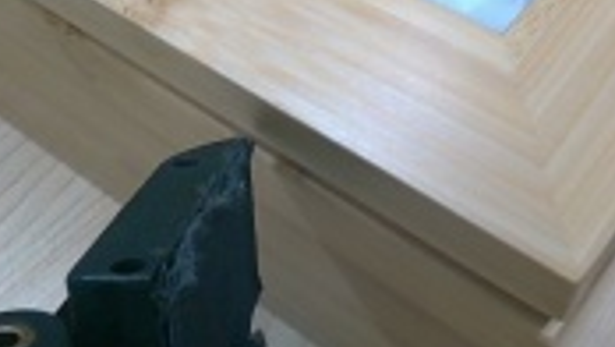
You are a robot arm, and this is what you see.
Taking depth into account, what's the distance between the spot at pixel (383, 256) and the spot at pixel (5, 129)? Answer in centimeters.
14.1 cm

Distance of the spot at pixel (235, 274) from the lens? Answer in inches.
3.5 in

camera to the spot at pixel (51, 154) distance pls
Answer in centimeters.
20.1 cm

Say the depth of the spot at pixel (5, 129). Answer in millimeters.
209 mm

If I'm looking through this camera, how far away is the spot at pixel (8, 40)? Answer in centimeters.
15.2 cm

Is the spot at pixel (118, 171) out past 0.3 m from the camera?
no

